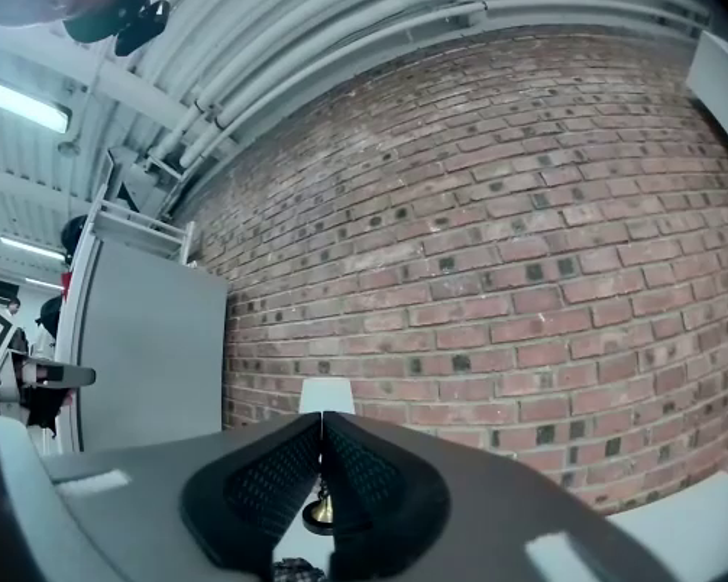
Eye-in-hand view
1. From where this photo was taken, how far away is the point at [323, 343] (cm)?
around 62.4 centimeters
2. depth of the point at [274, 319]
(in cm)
around 72.3 centimeters
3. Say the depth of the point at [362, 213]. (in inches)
around 26.6 inches
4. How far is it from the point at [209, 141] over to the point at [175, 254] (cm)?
around 76.9 centimeters
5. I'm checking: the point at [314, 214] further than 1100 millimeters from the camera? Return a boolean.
false
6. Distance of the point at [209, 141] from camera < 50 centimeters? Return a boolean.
false
